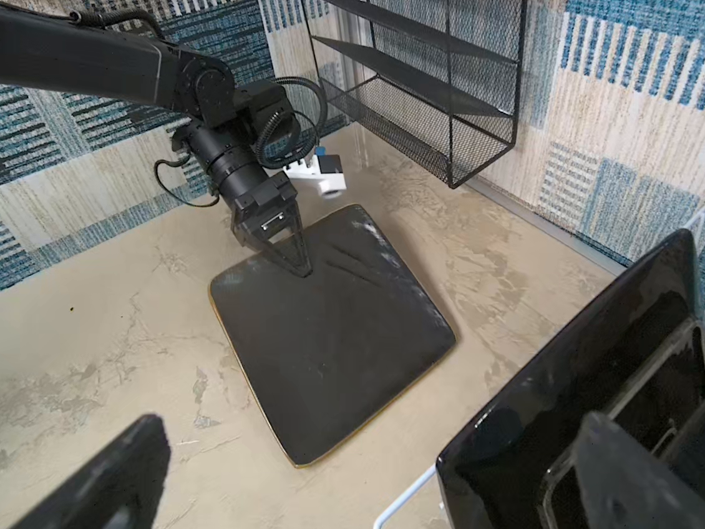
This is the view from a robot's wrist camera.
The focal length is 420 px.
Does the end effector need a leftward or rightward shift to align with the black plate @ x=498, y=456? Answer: Right.
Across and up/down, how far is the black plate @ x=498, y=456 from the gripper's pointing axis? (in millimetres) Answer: 56 millimetres right / 93 millimetres down.
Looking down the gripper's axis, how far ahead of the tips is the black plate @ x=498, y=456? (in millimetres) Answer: 61 millimetres.
